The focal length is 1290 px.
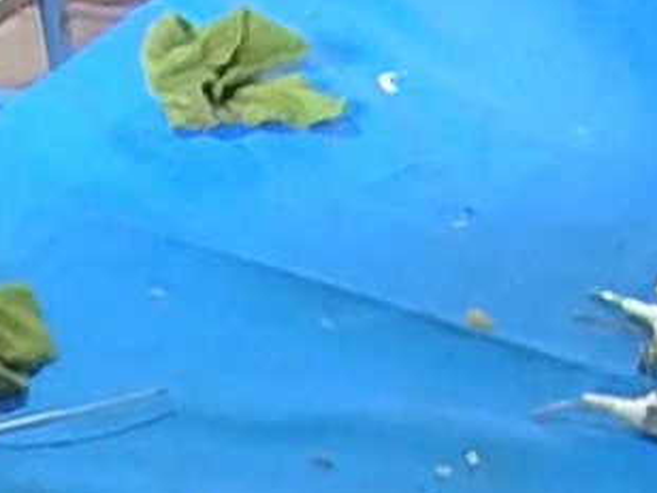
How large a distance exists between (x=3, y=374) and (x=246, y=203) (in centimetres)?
18.6

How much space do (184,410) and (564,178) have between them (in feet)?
0.83

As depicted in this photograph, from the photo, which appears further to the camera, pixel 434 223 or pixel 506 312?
pixel 434 223

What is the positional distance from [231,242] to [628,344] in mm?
193

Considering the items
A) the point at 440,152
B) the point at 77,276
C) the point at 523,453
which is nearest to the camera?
the point at 523,453

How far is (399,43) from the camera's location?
80.6cm

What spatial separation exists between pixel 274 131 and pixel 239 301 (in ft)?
0.58

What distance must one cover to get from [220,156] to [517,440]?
0.882 feet

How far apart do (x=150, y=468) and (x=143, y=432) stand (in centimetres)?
2.1

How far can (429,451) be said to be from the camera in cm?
48.3

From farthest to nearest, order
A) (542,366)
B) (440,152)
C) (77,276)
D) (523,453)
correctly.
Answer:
(440,152), (77,276), (542,366), (523,453)

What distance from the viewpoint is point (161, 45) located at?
2.353 feet

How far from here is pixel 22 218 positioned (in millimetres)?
634

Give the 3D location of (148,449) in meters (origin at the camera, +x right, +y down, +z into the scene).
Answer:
(-0.069, 0.078, 0.490)

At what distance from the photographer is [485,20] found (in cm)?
86.3

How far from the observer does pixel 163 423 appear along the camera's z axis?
502 mm

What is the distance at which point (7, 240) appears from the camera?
24.06 inches

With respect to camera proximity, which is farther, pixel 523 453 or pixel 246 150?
pixel 246 150

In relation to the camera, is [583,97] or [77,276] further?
[583,97]

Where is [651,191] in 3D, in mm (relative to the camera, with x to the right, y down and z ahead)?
(158, -27, 648)

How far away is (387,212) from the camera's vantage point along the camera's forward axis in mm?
639

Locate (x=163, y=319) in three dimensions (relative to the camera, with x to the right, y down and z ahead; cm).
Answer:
(-7.2, 3.2, 55.9)

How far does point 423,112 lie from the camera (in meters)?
0.72
